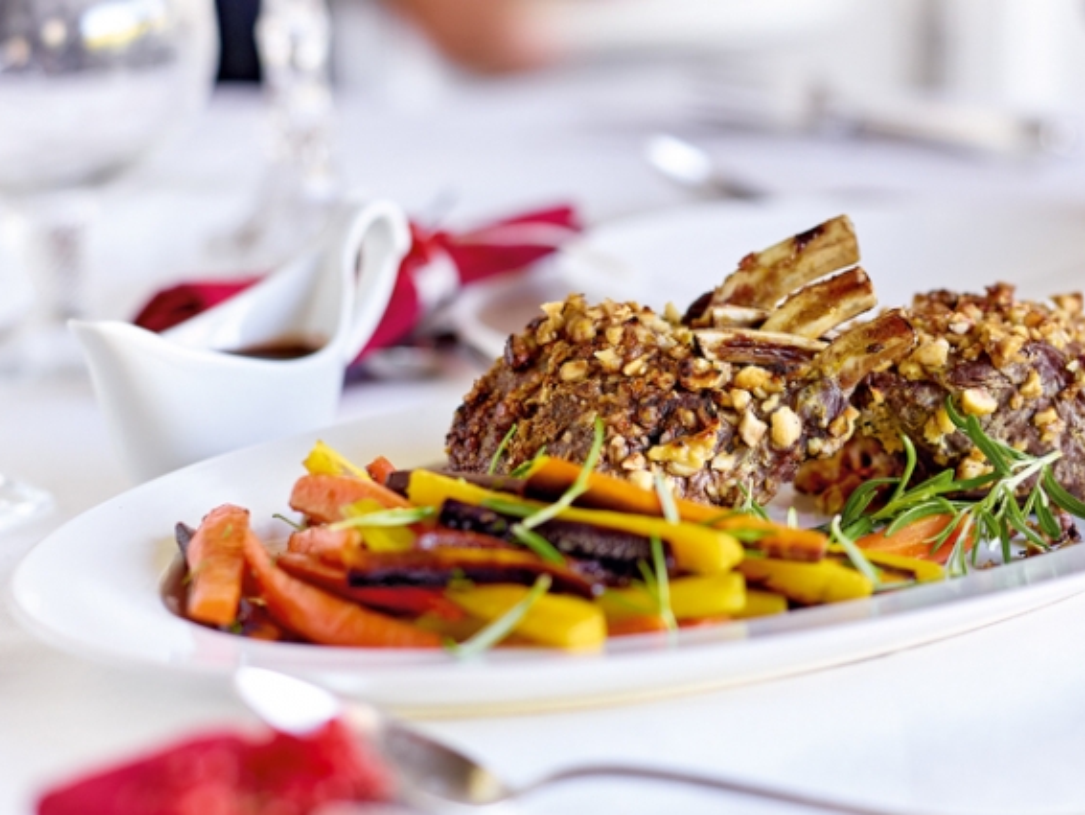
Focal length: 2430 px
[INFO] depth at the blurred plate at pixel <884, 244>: 98 centimeters.
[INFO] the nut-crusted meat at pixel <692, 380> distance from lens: 62 centimeters.
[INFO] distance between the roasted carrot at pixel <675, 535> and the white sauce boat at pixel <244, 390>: 20 centimeters.
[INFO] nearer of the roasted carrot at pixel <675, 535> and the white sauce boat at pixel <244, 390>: The roasted carrot.
